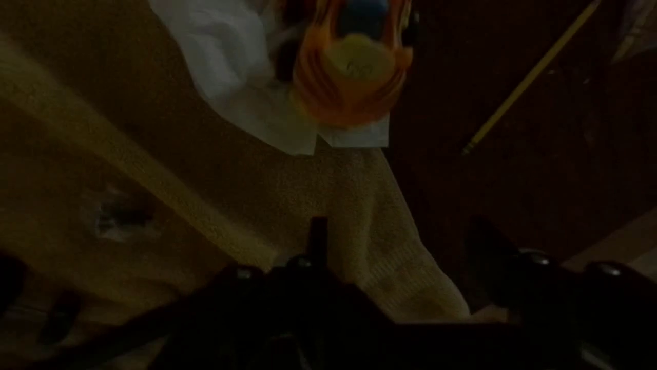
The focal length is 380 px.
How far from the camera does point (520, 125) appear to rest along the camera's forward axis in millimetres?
352

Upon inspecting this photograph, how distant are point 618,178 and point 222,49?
0.42 metres

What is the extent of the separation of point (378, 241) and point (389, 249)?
1.8 centimetres

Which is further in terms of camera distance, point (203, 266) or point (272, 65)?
point (203, 266)

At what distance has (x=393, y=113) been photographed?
0.33m

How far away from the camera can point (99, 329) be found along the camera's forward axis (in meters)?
0.36

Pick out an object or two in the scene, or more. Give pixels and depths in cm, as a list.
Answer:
- pencil (528, 81): 33.3 cm

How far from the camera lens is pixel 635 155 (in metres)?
0.39

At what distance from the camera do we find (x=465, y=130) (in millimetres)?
345

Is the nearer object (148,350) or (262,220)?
(262,220)

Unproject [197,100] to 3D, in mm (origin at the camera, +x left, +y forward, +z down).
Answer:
(101, 285, -66)

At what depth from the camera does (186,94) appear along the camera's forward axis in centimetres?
28.1

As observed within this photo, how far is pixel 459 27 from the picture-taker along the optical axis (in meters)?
0.30

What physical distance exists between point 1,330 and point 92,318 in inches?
3.01

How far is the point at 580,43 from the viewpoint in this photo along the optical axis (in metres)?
0.33

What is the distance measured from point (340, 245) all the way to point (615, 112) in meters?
0.29

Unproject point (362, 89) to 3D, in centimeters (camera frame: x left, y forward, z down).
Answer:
(-2.0, 24.6, -6.4)

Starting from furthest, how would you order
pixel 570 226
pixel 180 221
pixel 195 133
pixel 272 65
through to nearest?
1. pixel 570 226
2. pixel 180 221
3. pixel 195 133
4. pixel 272 65
